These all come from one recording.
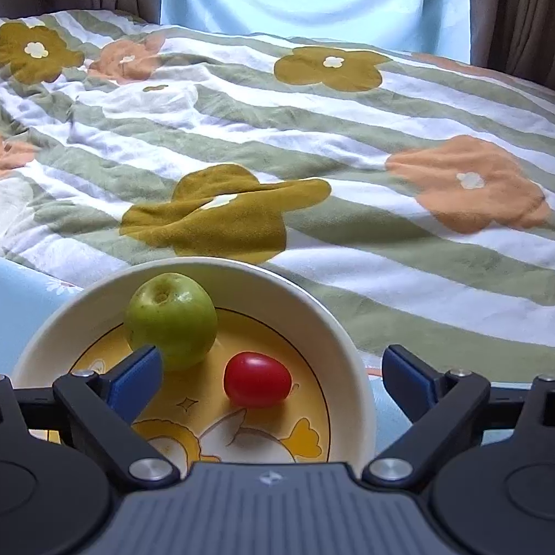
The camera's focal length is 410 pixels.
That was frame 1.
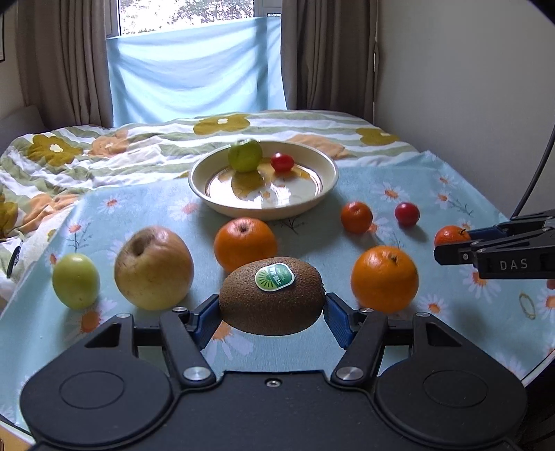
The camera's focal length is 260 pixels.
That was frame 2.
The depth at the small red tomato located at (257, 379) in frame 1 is 202 mm.
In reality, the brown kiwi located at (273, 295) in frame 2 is 58 mm wide.
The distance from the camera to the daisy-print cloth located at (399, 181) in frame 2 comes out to 384 mm.
